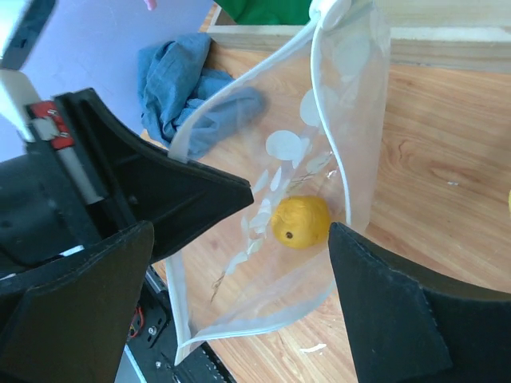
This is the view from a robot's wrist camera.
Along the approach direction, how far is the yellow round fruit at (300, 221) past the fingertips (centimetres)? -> 12.2 centimetres
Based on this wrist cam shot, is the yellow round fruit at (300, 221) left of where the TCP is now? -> No
